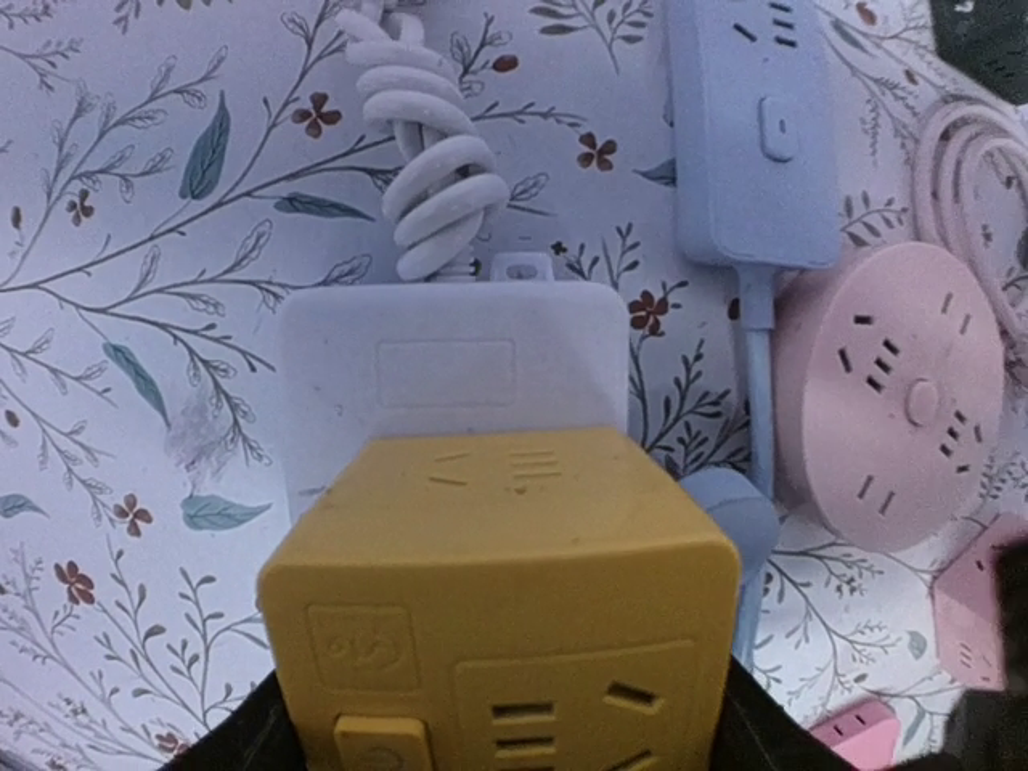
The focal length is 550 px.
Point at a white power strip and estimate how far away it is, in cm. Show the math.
Position in the image: (415, 360)
Edges: (286, 407), (627, 379)
Apparent span = sqrt((627 - 286)^2 + (407 - 379)^2) = 342 px
True span: about 7.1 cm
Depth = focal length * true span / apparent span = 550 * 7.1 / 342 = 11.4 cm
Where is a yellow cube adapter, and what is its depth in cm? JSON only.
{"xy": [493, 601], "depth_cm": 5.4}
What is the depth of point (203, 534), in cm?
15.1
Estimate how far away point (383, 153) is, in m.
0.14
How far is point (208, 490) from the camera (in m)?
0.15
